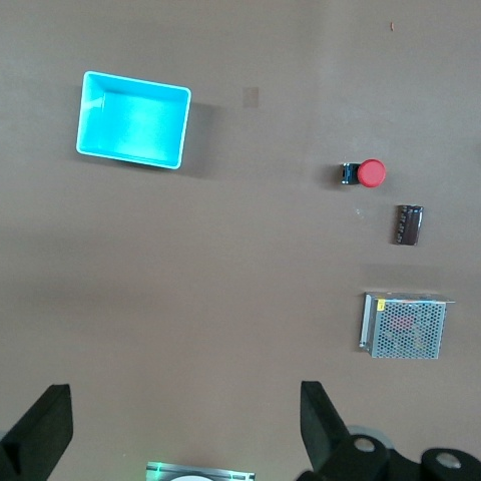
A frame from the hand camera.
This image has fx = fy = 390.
Operator: How far into the scene is the cyan plastic bin located at (132, 117), counting from the camera? Give it in mm. Just the number.
Robot: 587
Operator: Could you tell me whether the red button located at (371, 174) would fit into a gap 60 mm wide? (yes/no)
Robot: yes
Operator: What is the depth value of the red button located at (371, 174)? Give it in mm. Just the number.
Robot: 529
